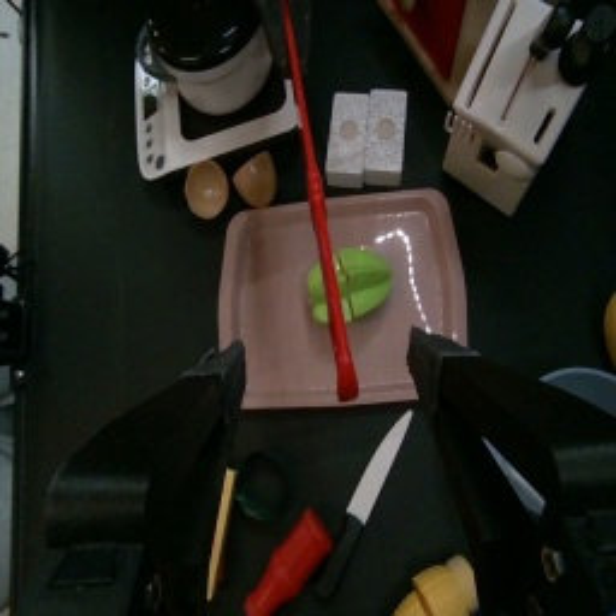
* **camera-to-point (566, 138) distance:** 0.329 metres.
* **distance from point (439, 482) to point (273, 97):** 0.278 metres.
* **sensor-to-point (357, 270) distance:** 0.302 metres.
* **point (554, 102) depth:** 0.255 metres.
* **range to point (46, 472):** 0.316 metres.
